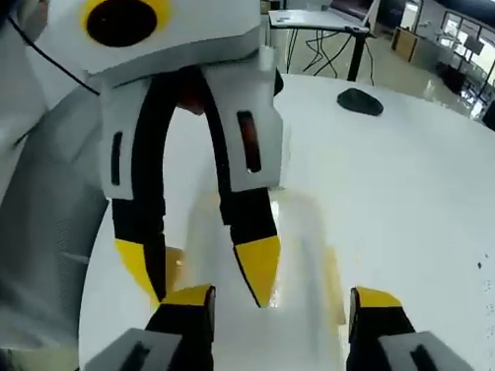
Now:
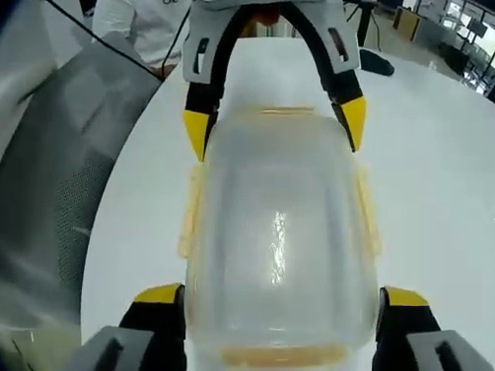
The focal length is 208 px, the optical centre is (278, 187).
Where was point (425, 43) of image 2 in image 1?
[422, 64]
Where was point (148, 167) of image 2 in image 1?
hidden
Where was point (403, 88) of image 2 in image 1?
[393, 125]
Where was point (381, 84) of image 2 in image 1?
[368, 125]
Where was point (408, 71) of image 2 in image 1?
[399, 105]
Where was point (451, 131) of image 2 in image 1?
[439, 172]
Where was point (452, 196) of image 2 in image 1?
[431, 248]
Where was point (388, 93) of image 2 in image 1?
[375, 135]
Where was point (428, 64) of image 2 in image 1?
[424, 88]
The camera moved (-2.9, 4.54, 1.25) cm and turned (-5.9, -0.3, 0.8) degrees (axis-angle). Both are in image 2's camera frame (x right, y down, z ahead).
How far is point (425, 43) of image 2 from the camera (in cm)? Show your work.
Match in image 1: (422, 64)
Lens distortion: too large to triangulate
Depth by eye ≈ 289.5 cm
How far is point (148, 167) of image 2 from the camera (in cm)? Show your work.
Match in image 1: hidden, so can't triangulate
Depth by eye ≈ 22.4 cm
